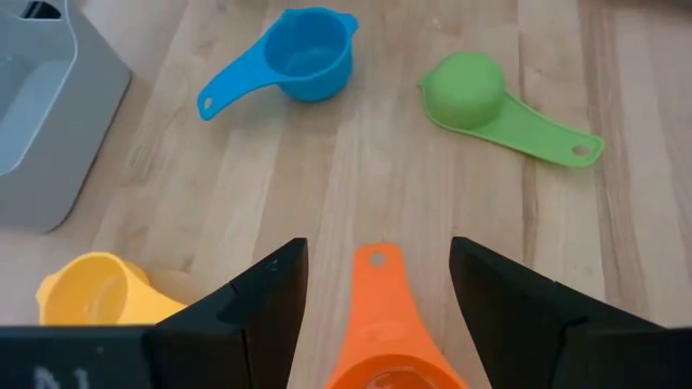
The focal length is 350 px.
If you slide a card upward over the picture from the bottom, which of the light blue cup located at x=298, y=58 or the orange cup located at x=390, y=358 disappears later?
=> the light blue cup
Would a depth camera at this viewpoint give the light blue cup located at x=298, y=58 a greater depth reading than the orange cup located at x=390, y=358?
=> yes
